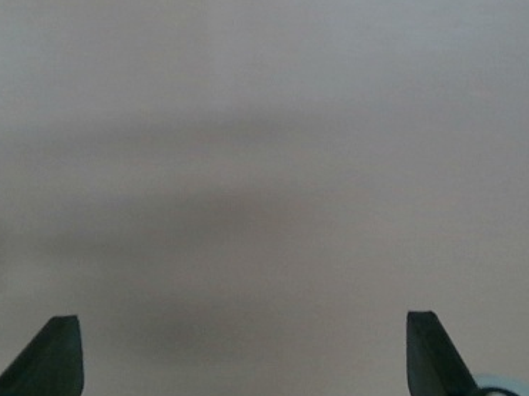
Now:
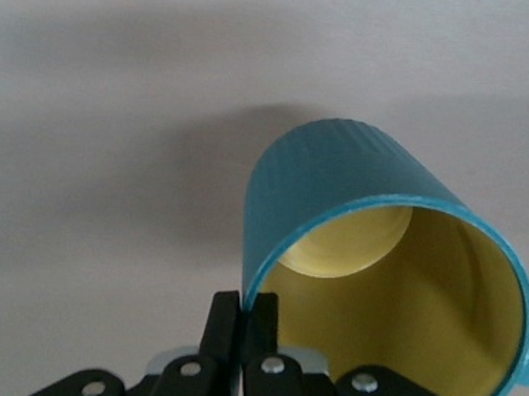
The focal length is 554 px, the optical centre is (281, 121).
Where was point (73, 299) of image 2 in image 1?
[156, 118]
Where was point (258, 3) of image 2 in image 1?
out of view
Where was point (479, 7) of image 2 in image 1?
out of view
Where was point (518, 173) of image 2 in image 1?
[401, 35]
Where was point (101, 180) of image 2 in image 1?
[173, 46]
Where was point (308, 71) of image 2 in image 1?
out of view
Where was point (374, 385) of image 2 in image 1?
on the gripper
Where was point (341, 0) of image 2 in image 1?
out of view
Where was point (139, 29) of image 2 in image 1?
out of view
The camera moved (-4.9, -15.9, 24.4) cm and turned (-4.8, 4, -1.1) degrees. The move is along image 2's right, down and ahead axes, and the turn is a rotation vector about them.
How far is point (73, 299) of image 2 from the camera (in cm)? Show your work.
Match in image 1: (156, 118)
Lens distortion: small
Without the rotation = (156, 118) rotated by (4.8, -4, 1.1) degrees = (115, 68)
Parallax in y = 68 - 299 = -231 px
Pixels from centre = 68 - 121 = -53 px
Depth = (focal length · move down - pixels from centre · move ahead) / parallax = (554 · (-15.9) - (-53) · 24.4) / (-231) = (-8808.6 - (-1293.2)) / (-231) = -7515.4 / (-231) = 32.5 cm
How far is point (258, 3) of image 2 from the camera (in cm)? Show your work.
Match in image 1: out of view, so can't triangulate
Depth by eye ≈ 28.5 cm
